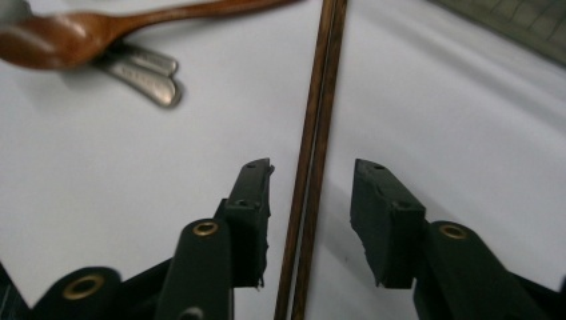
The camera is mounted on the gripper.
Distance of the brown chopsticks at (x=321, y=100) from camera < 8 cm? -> No.
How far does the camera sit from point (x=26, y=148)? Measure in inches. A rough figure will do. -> 7 in.
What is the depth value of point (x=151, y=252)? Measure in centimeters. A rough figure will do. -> 14 cm.
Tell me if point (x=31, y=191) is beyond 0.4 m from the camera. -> No.
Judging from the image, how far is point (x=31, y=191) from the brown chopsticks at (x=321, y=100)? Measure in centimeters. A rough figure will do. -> 17 cm.
